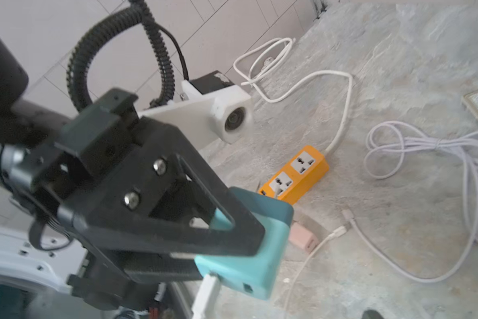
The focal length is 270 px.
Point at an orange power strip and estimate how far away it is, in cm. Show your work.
Position in the image: (307, 167)
Edge pixels: (284, 165), (307, 190)
Size in pixels = √((307 - 284)² + (190 - 165)²) = 34 px
True size ≈ 5.6 cm
Distance from the camera = focal length × true size / size in pixels = 270 × 5.6 / 34 = 44.5 cm
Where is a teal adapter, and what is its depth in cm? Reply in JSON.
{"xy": [248, 274], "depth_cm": 12.4}
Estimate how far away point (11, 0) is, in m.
0.484
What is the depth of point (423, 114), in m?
0.429
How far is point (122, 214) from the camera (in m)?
0.123
